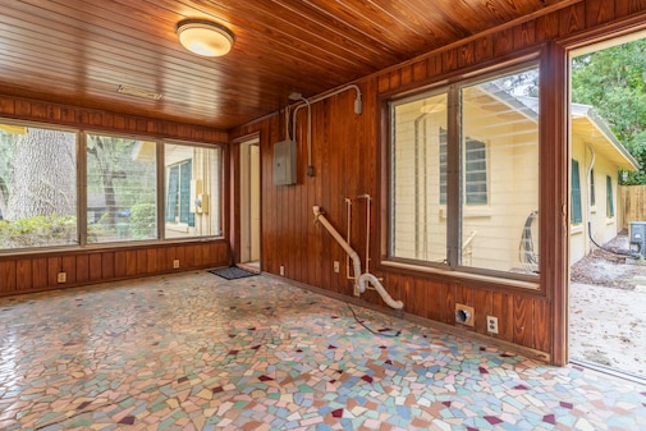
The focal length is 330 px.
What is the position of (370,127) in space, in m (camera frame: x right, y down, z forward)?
(0.50, -0.91, 3.41)

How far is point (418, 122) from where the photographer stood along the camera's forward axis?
3.25 metres

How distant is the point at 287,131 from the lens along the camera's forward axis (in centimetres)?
450

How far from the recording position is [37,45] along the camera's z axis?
2.89m

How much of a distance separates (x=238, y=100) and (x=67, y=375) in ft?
10.7

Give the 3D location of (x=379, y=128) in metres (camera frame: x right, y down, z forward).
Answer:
(0.58, -0.87, 3.31)

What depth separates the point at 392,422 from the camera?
5.39ft

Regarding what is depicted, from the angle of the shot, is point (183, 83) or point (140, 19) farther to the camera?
point (183, 83)

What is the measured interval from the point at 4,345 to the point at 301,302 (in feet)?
7.91

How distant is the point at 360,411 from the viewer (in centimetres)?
175

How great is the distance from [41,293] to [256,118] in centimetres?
352

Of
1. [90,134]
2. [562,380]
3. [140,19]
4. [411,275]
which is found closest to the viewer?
[562,380]

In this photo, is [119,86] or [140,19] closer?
[140,19]

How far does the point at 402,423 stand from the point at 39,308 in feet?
12.7

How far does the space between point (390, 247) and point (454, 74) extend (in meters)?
1.68

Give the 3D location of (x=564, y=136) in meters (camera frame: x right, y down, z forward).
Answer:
(1.61, -0.53, 2.12)

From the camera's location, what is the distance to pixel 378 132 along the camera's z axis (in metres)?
3.33

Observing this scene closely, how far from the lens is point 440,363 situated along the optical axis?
223 cm

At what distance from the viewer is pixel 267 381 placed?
81.5 inches

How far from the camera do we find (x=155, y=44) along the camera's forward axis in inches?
112

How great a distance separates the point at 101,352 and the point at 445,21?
11.4ft

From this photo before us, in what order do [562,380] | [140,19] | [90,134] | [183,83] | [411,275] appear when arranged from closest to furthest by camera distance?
[562,380] → [140,19] → [411,275] → [183,83] → [90,134]

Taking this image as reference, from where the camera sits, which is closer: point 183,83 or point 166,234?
point 183,83
